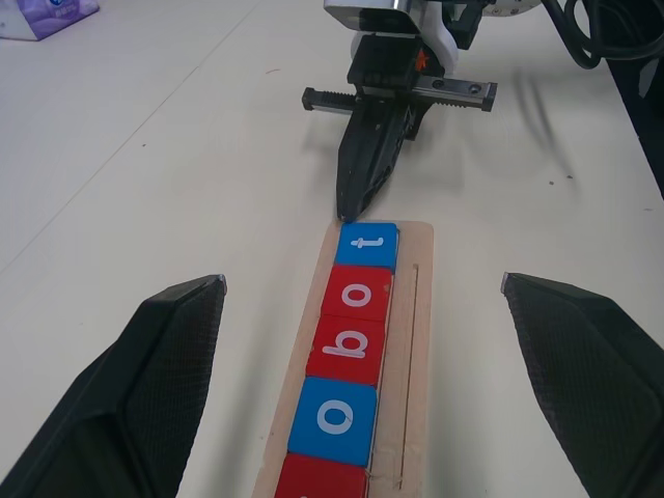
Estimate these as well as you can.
Down or up: in the picture, where is the red tile at pixel [347, 352] compared with the long pale wooden tray at pixel [399, 440]?
[a] down [b] up
b
Quick one: the blue tile at pixel [333, 424] wider than 5.3 centimeters?
[a] No [b] Yes
a
Is a gripper opening of 2 centimeters too small to fit around the red tile at pixel [347, 352]?
[a] Yes [b] No
a
From the blue tile at pixel [333, 424] to the red tile at pixel [347, 352]: what is the 3D move in camera-relative left/right, up/down and forward/back?
[a] right 0.6 centimeters, down 2.3 centimeters, forward 2.3 centimeters [b] right 0.6 centimeters, up 2.3 centimeters, forward 2.3 centimeters
b
